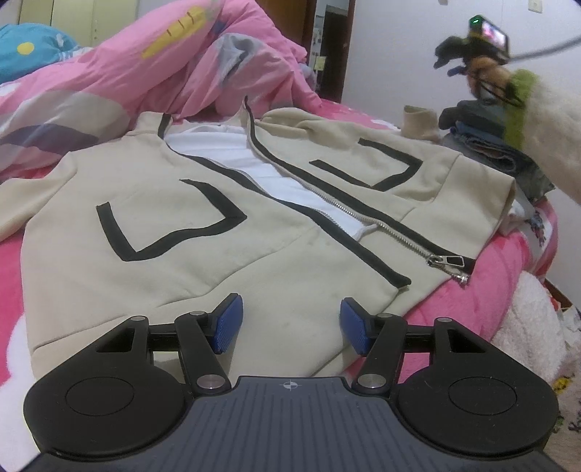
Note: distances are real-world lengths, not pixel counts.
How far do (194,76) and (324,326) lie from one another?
617 mm

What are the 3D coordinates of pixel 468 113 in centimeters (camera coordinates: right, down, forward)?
(33.9, -23.6, 39.4)

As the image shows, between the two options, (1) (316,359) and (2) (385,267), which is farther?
(2) (385,267)

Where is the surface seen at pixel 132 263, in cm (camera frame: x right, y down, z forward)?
(-11.6, 1.9, 17.3)

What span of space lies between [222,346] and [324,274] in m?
0.10

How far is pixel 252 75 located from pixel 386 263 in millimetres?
539

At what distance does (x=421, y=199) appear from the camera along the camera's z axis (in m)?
0.29

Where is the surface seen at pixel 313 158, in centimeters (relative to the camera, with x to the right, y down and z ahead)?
(3.2, -11.4, 37.8)

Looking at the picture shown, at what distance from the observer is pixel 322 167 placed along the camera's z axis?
35.2 centimetres

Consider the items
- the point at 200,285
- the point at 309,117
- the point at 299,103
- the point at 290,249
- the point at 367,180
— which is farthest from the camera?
the point at 299,103

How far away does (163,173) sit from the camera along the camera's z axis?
11.98 inches

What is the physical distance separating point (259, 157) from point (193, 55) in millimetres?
409

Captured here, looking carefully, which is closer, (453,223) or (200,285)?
(200,285)

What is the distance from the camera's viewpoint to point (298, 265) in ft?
0.63

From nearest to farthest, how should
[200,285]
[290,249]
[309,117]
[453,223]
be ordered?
1. [200,285]
2. [290,249]
3. [453,223]
4. [309,117]

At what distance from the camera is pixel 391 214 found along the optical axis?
0.841 feet

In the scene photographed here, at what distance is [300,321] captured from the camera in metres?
0.15

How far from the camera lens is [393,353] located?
7.3 centimetres

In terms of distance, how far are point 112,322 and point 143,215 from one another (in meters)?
0.13

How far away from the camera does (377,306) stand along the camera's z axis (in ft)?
0.54

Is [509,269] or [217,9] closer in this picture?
[509,269]

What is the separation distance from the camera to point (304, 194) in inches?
11.24

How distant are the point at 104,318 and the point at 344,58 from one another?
7.478ft
